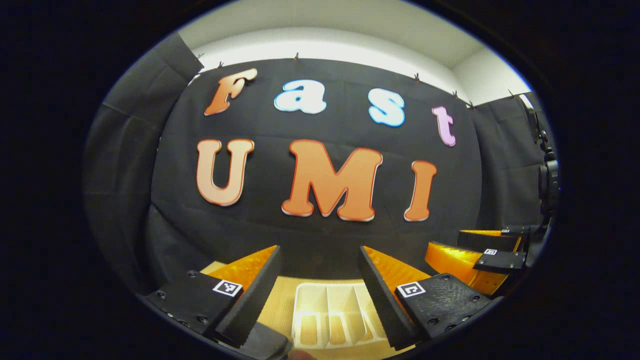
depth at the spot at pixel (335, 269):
59.8 centimeters
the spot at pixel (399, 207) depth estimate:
57.7 centimeters
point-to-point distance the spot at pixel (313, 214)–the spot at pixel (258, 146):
34.8 centimeters
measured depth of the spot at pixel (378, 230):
57.8 centimeters
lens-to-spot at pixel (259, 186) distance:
55.7 centimeters
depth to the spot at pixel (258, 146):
54.7 centimeters
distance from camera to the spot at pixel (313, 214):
56.4 centimeters
